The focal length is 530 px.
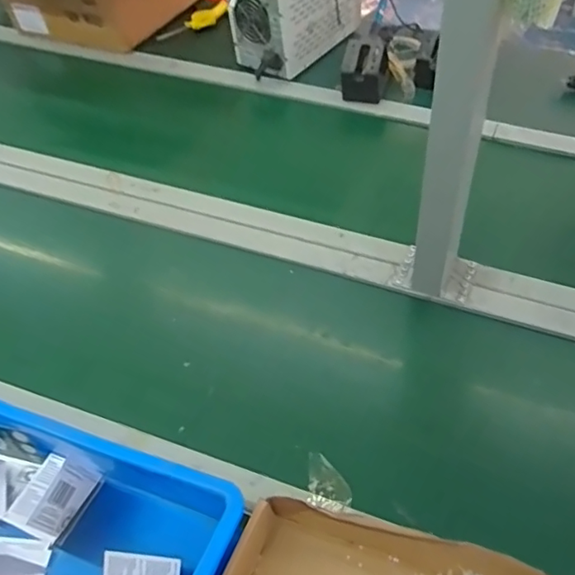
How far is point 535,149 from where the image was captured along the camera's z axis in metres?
0.871

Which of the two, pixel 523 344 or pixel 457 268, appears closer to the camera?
pixel 523 344

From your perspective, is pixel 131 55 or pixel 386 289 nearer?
pixel 386 289

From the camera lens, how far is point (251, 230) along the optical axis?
79.7 cm

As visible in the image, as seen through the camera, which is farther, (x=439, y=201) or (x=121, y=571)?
(x=439, y=201)

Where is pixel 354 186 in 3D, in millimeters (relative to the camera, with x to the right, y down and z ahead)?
(142, -192, 1074)

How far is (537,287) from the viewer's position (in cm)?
66.4

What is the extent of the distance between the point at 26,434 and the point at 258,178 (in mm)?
713

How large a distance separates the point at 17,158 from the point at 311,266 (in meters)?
0.563

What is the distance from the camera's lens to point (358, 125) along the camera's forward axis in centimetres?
103.1

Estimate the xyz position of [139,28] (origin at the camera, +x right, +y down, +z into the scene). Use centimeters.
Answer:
(-27.0, -48.9, 117.0)

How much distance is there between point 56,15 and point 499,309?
40.56 inches

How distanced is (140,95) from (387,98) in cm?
49.7

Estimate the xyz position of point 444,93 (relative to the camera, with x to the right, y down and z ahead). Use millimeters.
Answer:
(143, -166, 477)

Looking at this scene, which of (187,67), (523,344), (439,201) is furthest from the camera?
(187,67)

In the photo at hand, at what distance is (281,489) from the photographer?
52.5cm

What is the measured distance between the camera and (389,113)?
0.949m

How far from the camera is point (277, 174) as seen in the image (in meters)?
1.117

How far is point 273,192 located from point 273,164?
5.3 cm

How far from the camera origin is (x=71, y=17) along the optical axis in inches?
46.07

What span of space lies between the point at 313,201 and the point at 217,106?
0.253 metres

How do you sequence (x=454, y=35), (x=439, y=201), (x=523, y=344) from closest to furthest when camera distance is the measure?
(x=454, y=35) < (x=439, y=201) < (x=523, y=344)

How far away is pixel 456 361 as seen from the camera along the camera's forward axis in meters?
0.656
